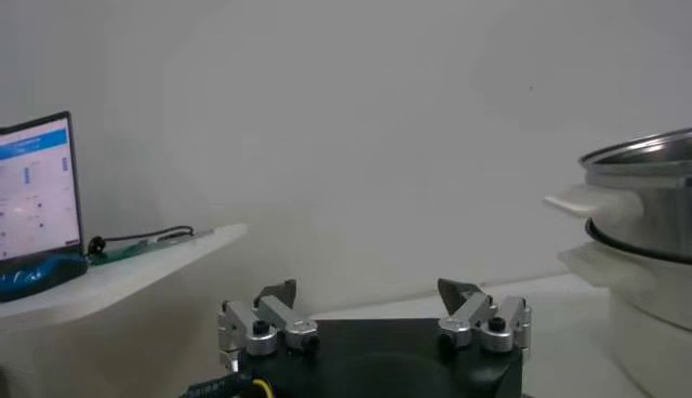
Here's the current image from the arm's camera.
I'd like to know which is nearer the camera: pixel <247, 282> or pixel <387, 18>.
pixel <387, 18>
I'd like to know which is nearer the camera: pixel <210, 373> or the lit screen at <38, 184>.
the lit screen at <38, 184>
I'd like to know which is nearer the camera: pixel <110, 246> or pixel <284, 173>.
pixel <110, 246>
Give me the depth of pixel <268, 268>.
28.1 inches
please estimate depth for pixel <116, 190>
29.4 inches
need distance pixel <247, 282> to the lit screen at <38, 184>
15.7 inches
